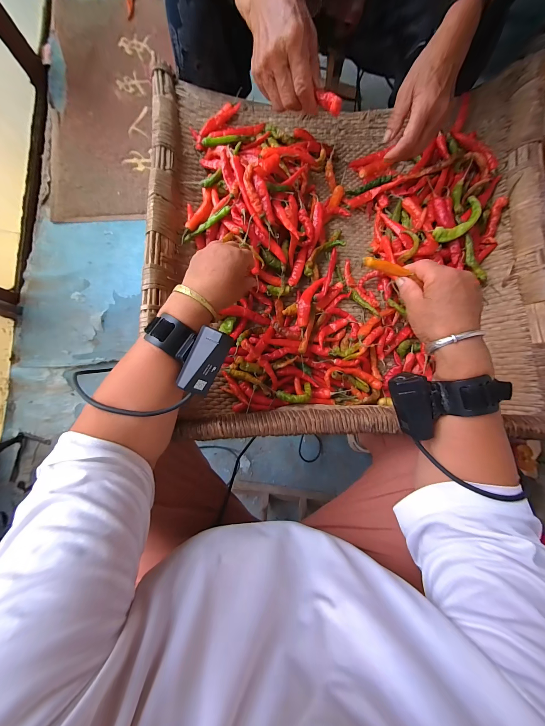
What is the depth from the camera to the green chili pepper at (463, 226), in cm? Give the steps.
Opposite edges: (436, 241), (479, 202)
Actual span across the view ≈ 9.4 cm
Apparent span = √((479 - 436)² + (241 - 202)²) = 58 px
Focal length ≈ 250 px
Depth = focal length × actual span / apparent span = 250 × 9.4 / 58 = 40.5 cm
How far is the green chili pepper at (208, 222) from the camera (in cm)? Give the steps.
Opposite edges: (183, 241), (230, 207)
Actual span across the view ≈ 9.1 cm
Apparent span = √((230 - 183)² + (241 - 207)²) = 58 px
Depth = focal length × actual span / apparent span = 250 × 9.1 / 58 = 39.2 cm
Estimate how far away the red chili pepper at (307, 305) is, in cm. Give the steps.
Opposite edges: (320, 278), (300, 327)
Actual span across the view ≈ 8.8 cm
Apparent span = √((320 - 300)² + (327 - 278)²) = 53 px
Depth = focal length × actual span / apparent span = 250 × 8.8 / 53 = 41.5 cm
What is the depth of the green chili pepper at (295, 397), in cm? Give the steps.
Opposite edges: (276, 397), (311, 388)
Actual span across the view ≈ 5.5 cm
Apparent span = √((311 - 276)² + (397 - 388)²) = 36 px
Depth = focal length × actual span / apparent span = 250 × 5.5 / 36 = 38.2 cm
